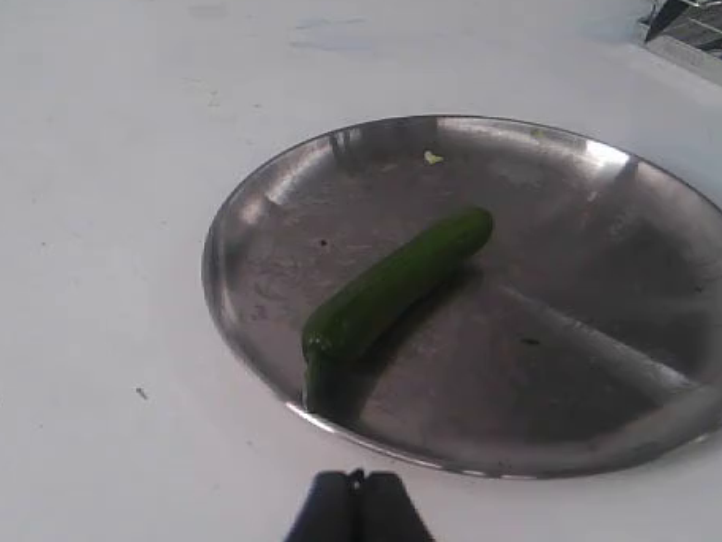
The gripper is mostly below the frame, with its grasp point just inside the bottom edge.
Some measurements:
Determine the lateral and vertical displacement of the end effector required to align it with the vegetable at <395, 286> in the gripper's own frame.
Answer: right: 1.9 cm, down: 2.5 cm
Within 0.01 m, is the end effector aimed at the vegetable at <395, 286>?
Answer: no
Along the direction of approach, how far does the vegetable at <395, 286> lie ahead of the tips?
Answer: roughly 19.9 cm
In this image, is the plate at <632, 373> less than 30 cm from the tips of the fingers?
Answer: yes
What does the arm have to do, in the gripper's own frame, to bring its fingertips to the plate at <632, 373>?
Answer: right: 11.1 cm, down: 5.5 cm, forward: 18.0 cm
